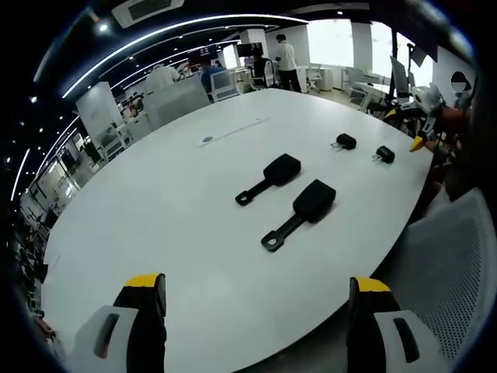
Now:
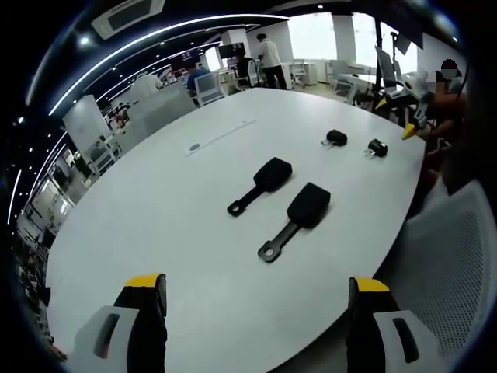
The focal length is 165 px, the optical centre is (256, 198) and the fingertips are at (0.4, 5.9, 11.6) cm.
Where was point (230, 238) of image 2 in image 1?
[235, 227]
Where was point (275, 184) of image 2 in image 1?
[283, 179]
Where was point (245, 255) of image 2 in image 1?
[248, 244]
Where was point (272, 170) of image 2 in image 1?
[282, 165]
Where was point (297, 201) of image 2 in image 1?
[303, 196]
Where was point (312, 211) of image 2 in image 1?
[317, 206]
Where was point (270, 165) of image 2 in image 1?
[280, 160]
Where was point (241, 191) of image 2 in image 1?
[250, 183]
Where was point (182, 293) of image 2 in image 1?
[182, 282]
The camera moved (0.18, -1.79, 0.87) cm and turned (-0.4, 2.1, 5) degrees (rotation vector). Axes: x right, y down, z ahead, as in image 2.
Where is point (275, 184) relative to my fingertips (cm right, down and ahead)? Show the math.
Match in image 1: (283, 179)
Lens distortion: small
With the camera's turn undone = (283, 179) rotated by (0.4, -2.1, -5) degrees = (275, 176)
Shift in y = 176 − 184 = -8 px, too small to triangulate
Estimated depth ≈ 32.2 cm
Right of the camera = (x − centre x) × depth / focal length = (275 − 256) × 32.2 / 165 = 3.7 cm
Down from the camera = (y − centre y) × depth / focal length = (184 − 198) × 32.2 / 165 = -2.7 cm
From the fingertips = (right, down, depth) − fingertips = (3.7, -2.7, 32.2) − (0.4, 5.9, 11.6) = (3.3, -8.6, 20.6) cm
Is that point where the fingertips would close? no
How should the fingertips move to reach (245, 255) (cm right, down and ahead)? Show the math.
Match in image 1: (248, 244)
Lens distortion: too large to triangulate
Estimated depth ≈ 25.1 cm
Right of the camera ≈ -1.8 cm
Down from the camera ≈ 9.0 cm
From the fingertips = (right, down, depth) − fingertips = (-1.8, 9.0, 25.1) − (0.4, 5.9, 11.6) = (-2.2, 3.1, 13.5) cm
Is that point where the fingertips would close? no
